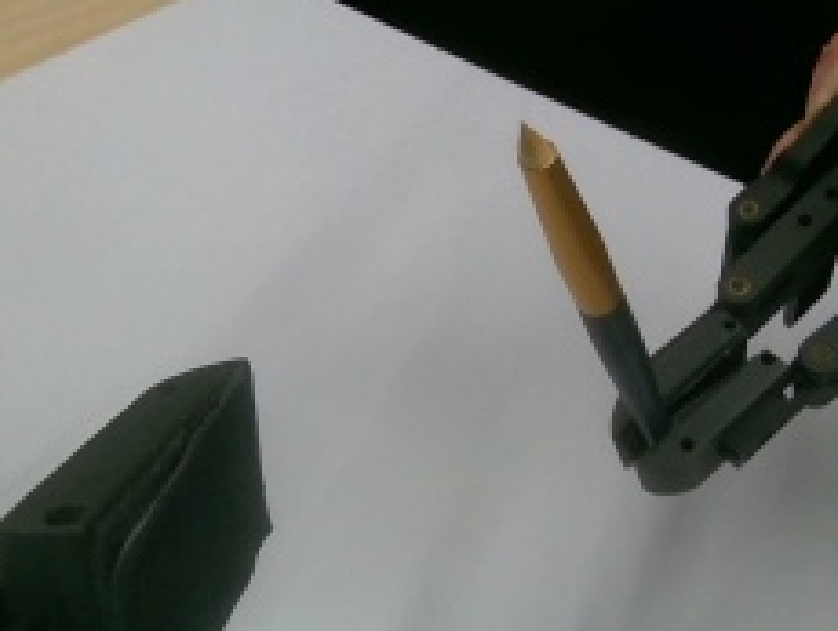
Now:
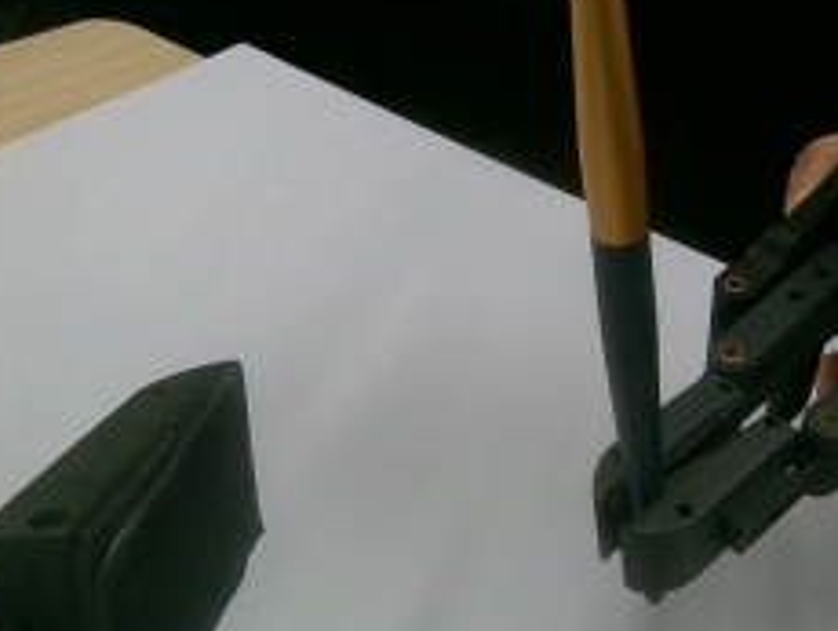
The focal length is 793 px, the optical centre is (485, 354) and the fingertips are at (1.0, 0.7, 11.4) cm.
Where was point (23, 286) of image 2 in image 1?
[48, 213]
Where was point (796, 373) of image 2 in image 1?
[807, 285]
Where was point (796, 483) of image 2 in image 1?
[792, 407]
